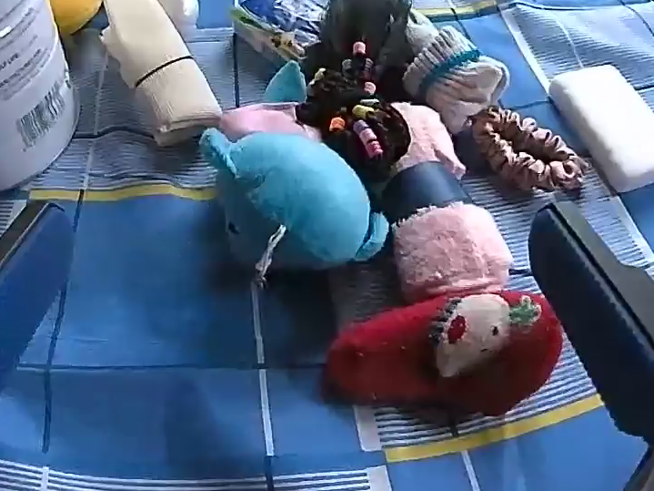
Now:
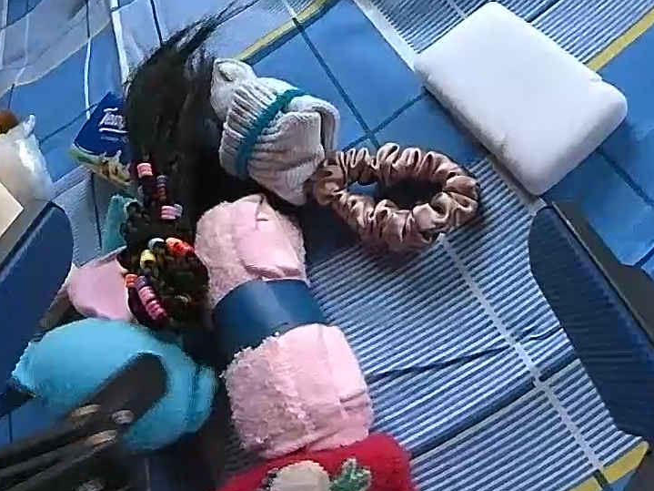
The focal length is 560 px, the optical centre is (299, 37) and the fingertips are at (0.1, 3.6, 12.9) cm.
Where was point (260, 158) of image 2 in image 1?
[447, 83]
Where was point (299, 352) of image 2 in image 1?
[478, 219]
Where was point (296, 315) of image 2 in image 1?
[467, 197]
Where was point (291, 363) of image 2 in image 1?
[474, 223]
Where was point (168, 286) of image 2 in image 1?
[389, 135]
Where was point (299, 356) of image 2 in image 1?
[479, 221]
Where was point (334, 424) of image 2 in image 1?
[500, 276]
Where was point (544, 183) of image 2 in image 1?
[627, 185]
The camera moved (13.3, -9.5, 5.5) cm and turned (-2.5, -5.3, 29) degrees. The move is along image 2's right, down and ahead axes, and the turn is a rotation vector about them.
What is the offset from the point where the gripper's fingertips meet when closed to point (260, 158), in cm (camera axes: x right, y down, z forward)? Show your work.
In image 1: (447, 83)
Lens distortion: small
Corrected for the turn = (447, 83) rotated by (2.5, 5.3, -29) degrees = (500, -32)
Shift in x = 500 - 260 = 240 px
Pixels from centre = 500 - 299 = 201 px
Depth = (focal length * move right - pixels from centre * move ahead) / shift = (560 * 13.3 - 201 * 5.5) / 240 = (7448 - 1105.5) / 240 = 6342.5 / 240 = 26.4 cm
Right of the camera = (x - centre x) * depth / focal length = (260 - 299) * 26.4 / 560 = -1.8 cm
Down from the camera = (y - centre y) * depth / focal length = (158 - 37) * 26.4 / 560 = 5.7 cm
From the fingertips = (right, down, depth) - fingertips = (-1.8, 5.7, 26.4) - (0.1, 3.6, 12.9) = (-1.9, 2.1, 13.5) cm
If I closed now, would that point be between the fingertips? no
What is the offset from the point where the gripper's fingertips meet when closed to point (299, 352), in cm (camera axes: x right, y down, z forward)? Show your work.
In image 1: (478, 219)
Lens distortion: too large to triangulate
Estimated depth: about 17.8 cm
Right of the camera: about 0.0 cm
Down from the camera: about 11.2 cm
From the fingertips = (right, down, depth) - fingertips = (0.0, 11.2, 17.8) - (0.1, 3.6, 12.9) = (-0.1, 7.6, 4.9) cm
If I closed now, would that point be between the fingertips? no
